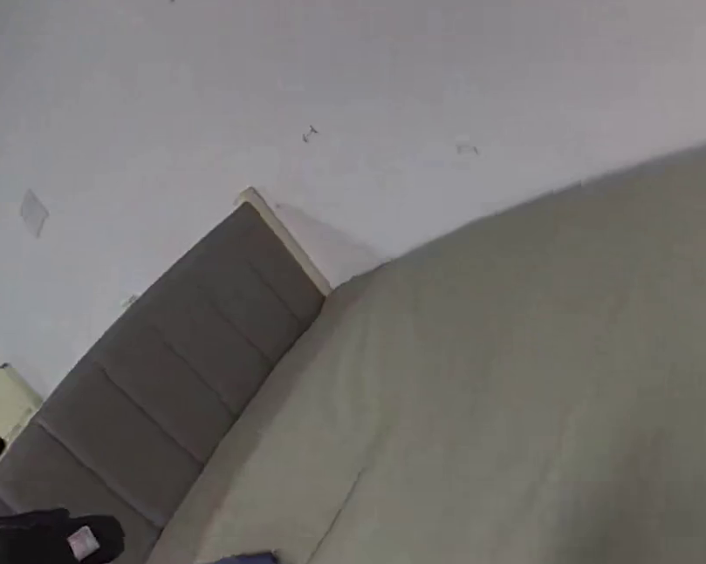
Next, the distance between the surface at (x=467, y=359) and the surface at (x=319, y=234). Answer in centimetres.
82.9 centimetres

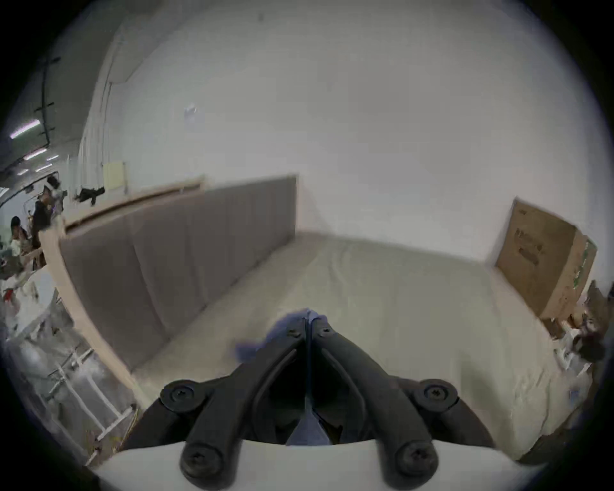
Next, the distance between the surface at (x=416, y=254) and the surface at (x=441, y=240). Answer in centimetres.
22.5 centimetres

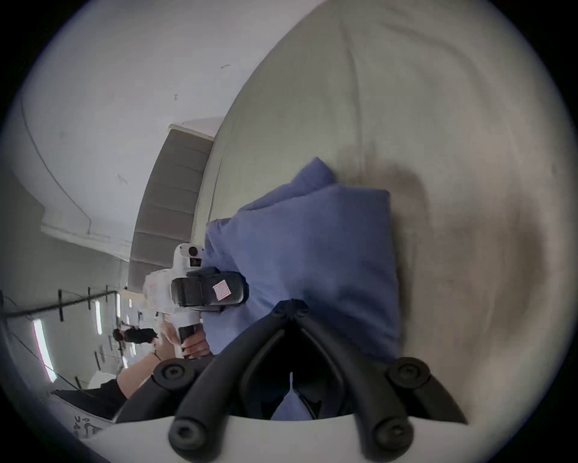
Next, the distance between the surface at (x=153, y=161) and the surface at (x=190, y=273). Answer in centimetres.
179.0 centimetres

